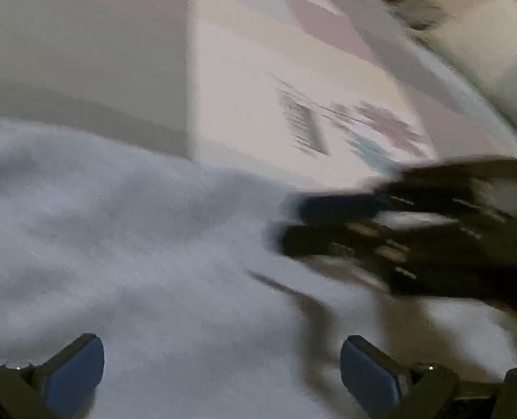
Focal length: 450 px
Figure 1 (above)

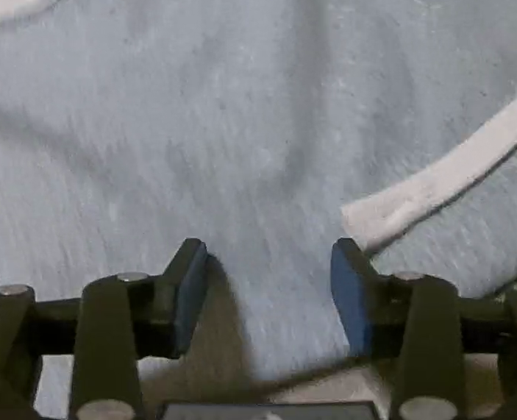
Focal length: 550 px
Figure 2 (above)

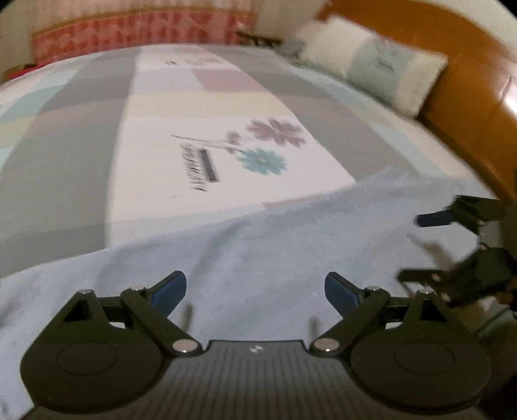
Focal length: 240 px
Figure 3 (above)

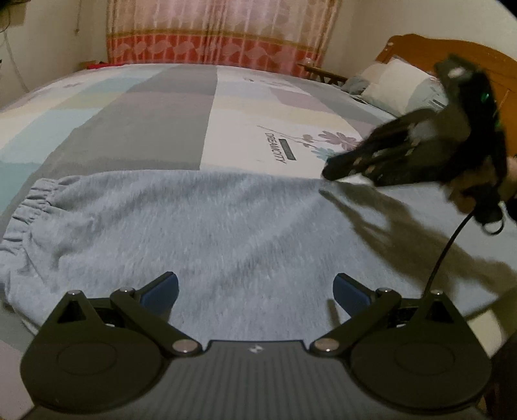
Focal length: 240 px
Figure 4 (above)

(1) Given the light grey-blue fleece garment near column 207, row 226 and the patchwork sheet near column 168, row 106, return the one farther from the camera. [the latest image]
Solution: the patchwork sheet
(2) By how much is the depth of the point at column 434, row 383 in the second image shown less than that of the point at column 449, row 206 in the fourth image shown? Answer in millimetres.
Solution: 259 mm
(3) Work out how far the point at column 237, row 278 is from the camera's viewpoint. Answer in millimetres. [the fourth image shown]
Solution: 162 mm
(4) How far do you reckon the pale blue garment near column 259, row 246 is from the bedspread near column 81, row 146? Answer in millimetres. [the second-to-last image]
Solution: 305 mm
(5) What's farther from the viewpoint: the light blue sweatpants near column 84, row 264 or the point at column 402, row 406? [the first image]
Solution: the light blue sweatpants near column 84, row 264
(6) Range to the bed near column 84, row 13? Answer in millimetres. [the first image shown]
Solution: 361 mm
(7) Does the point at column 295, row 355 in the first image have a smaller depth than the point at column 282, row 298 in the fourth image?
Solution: nope
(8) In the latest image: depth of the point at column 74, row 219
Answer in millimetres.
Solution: 156 mm
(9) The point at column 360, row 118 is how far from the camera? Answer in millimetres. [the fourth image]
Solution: 679 mm
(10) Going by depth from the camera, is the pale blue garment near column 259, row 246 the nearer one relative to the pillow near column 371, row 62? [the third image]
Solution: yep
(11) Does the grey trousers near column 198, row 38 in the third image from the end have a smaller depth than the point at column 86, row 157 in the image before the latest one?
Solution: yep
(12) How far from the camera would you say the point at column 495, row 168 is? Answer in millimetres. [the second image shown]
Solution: 179 mm
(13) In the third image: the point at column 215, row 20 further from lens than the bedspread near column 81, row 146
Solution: yep
